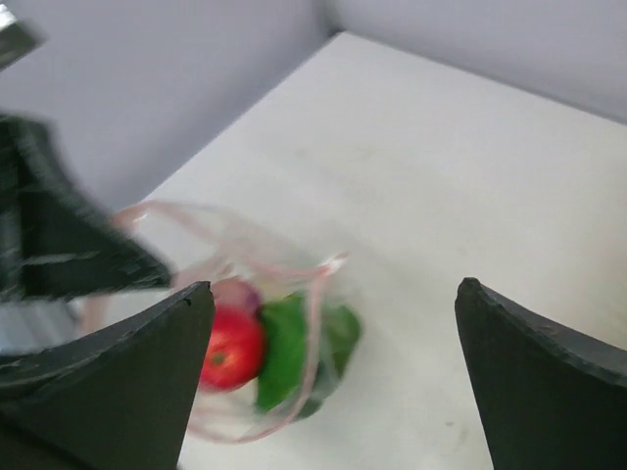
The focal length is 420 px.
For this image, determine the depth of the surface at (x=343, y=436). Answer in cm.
Roughly 45.0 centimetres.
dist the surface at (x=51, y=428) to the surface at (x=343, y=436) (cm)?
Close to 43.1 centimetres.
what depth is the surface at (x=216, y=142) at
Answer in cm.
The surface at (x=216, y=142) sits about 78.8 centimetres away.
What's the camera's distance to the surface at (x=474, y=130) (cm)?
It's 63.2 centimetres away.
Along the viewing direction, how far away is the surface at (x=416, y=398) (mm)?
I'd estimate 449 millimetres.
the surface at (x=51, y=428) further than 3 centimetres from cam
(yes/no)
yes
